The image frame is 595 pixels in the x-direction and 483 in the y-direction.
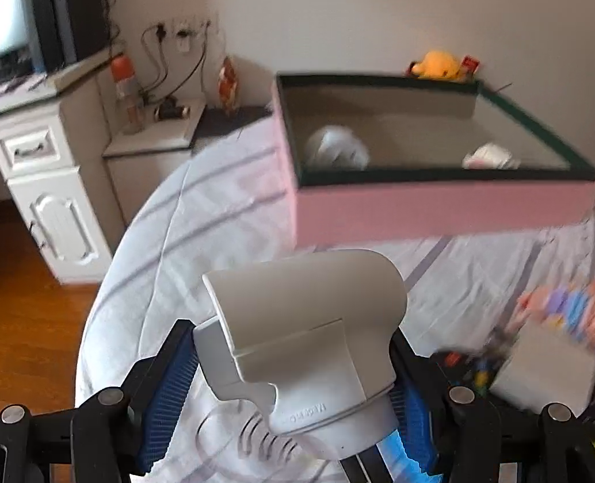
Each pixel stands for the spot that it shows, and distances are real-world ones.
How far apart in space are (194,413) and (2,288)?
145.6cm

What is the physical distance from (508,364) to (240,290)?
0.412ft

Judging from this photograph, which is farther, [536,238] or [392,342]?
[536,238]

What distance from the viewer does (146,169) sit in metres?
1.01

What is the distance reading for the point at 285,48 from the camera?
1.15 metres

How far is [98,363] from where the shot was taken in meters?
0.17

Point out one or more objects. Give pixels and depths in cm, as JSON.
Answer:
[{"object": "white desk", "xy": [42, 167], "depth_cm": 78.3}, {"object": "white plug adapter", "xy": [307, 350], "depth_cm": 8.3}, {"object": "small grey box", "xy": [547, 371], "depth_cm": 12.3}, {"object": "open pink box", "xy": [439, 207], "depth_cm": 22.6}]

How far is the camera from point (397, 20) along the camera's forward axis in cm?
109.8

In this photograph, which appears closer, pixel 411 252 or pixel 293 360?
pixel 293 360

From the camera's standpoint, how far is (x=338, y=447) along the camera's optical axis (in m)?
0.08

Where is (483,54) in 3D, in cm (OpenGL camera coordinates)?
(79.0, 77.2, -118.6)

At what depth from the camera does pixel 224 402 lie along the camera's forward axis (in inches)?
5.88

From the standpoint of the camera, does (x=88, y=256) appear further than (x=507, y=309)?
Yes

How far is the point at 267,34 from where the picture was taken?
110.5cm

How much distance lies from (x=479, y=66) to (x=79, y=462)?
1.62m

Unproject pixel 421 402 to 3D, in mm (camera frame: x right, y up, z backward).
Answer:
(30, -39, -76)

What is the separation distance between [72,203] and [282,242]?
918 mm

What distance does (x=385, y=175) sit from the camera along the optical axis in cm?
20.8
